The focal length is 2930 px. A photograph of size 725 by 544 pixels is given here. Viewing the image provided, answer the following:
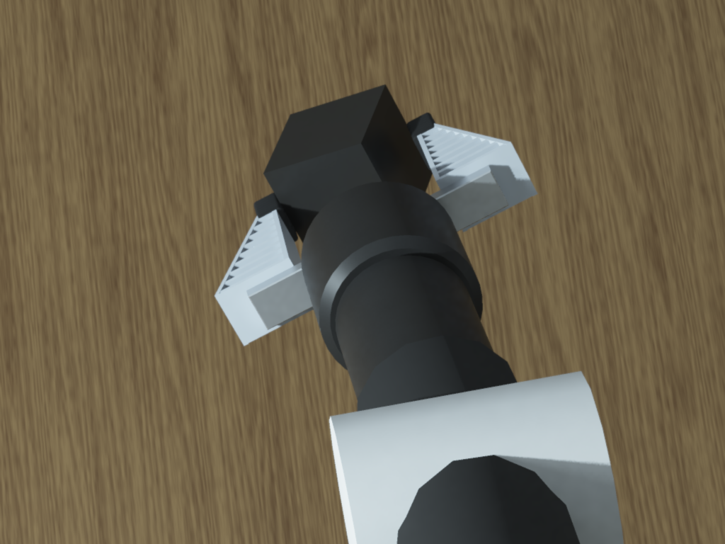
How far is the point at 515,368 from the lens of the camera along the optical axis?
2.274 metres

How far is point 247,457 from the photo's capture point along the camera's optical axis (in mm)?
2252

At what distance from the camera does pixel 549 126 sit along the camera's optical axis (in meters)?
2.346

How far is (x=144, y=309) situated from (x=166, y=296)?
2.0 cm

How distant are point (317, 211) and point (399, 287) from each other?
15.4cm

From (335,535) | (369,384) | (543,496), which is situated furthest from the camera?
(335,535)

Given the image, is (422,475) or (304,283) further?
(304,283)

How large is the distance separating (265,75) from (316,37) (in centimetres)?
5.3

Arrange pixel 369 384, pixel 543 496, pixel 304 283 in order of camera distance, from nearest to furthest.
pixel 543 496 < pixel 369 384 < pixel 304 283

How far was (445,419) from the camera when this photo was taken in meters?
0.955

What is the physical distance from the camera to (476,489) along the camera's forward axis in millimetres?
920

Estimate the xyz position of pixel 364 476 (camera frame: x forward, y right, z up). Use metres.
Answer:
(0.942, 0.001, -0.066)

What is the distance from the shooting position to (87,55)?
237.4cm

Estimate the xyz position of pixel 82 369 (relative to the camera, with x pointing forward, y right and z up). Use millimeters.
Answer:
(2279, -217, -76)

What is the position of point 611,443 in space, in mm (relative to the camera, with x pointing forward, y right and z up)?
(2251, 191, -132)

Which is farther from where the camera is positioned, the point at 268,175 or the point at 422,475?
the point at 268,175

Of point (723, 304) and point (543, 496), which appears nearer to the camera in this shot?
point (543, 496)

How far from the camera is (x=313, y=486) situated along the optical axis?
2.242 m

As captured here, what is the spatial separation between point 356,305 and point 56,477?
1197 mm

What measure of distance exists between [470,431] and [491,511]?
53 mm

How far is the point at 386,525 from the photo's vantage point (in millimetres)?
937

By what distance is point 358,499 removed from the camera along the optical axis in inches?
36.98

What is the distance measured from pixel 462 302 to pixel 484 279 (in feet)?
4.028
